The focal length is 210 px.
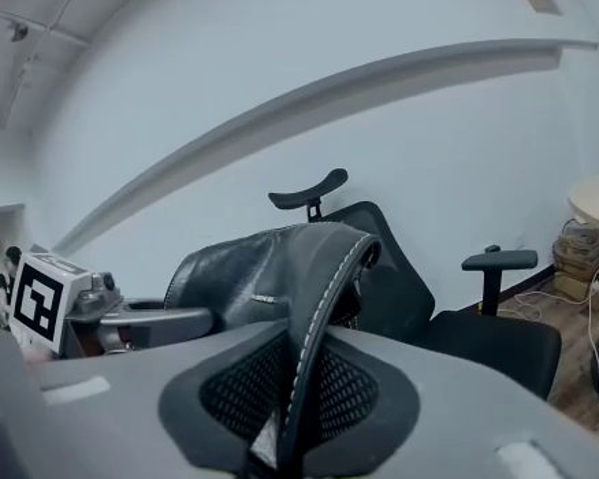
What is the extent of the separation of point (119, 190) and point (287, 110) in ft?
3.671

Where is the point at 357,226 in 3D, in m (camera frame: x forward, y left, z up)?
(0.820, -0.236, 0.052)

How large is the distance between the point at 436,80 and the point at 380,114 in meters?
0.359

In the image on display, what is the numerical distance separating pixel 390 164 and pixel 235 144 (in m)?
0.772

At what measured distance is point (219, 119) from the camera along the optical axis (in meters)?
0.811

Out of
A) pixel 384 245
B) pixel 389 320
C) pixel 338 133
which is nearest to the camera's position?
pixel 389 320

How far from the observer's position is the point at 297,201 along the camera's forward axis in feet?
2.569

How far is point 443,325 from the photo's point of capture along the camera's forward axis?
0.625 meters

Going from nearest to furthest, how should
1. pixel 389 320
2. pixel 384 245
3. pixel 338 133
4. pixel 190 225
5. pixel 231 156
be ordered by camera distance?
1. pixel 389 320
2. pixel 384 245
3. pixel 338 133
4. pixel 231 156
5. pixel 190 225

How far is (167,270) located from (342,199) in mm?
1196

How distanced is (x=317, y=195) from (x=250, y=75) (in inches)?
24.39

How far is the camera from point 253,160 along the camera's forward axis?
3.199 feet

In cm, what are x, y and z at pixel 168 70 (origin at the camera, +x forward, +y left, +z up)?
(77.9, 69.6, 88.5)

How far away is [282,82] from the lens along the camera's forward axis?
0.732 m

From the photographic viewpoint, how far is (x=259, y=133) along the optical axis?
93.5 centimetres

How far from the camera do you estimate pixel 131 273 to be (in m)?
1.324

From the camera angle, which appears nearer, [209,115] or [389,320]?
[389,320]

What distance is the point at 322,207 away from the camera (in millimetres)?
983

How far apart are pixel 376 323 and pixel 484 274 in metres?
0.386

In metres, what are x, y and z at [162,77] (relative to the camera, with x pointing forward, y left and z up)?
(0.793, 0.742, 0.860)

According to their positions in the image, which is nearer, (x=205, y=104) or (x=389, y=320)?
(x=389, y=320)

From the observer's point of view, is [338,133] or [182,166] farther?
[182,166]

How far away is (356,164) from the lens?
35.72 inches
